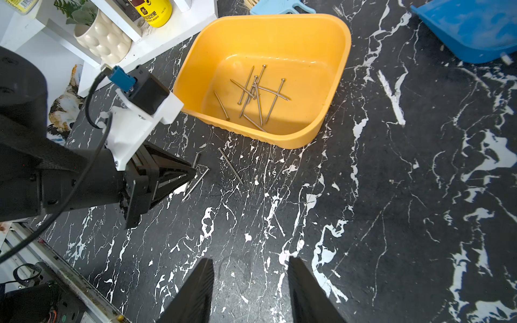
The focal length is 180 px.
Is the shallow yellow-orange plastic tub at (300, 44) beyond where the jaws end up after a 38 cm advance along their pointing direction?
No.
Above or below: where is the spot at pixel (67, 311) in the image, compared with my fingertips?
Below.
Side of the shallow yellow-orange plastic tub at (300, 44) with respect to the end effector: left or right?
Right.
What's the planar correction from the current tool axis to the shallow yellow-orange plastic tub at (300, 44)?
7.2 cm to the right and 11.6 cm up.
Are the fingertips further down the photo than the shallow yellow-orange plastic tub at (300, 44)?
Yes.
